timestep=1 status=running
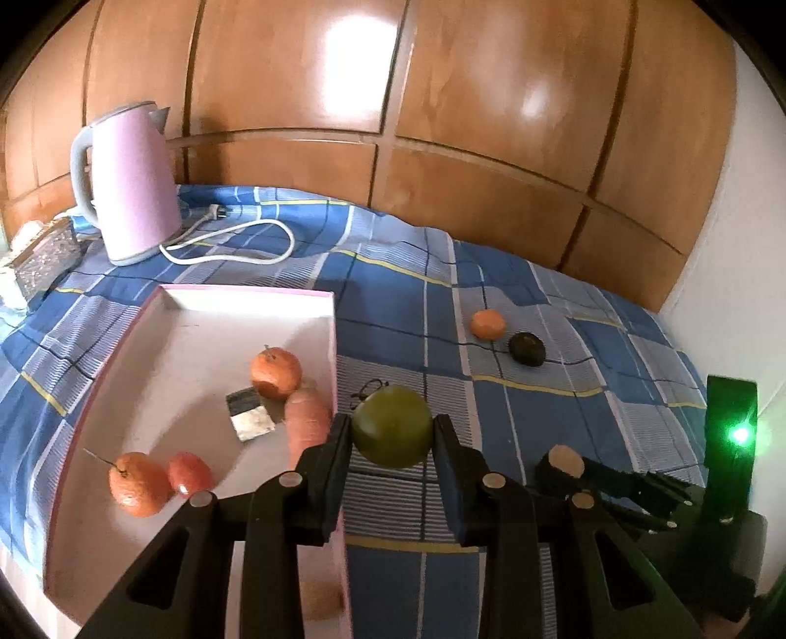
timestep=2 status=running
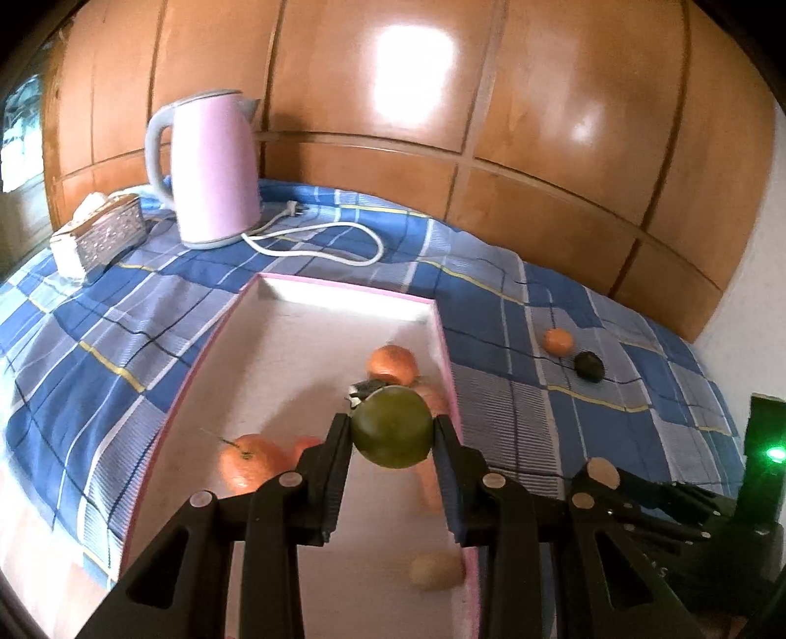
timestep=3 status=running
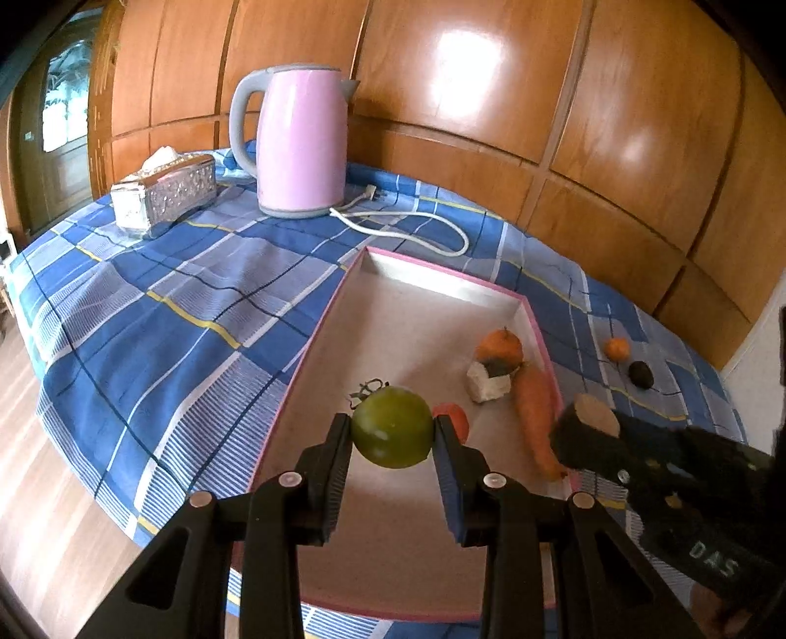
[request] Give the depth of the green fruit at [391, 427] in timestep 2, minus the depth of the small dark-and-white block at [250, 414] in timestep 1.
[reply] -0.061 meters
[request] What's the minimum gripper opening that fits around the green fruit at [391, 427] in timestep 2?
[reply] 0.031 meters
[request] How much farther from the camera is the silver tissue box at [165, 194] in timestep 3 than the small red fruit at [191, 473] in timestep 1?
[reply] 0.186 meters
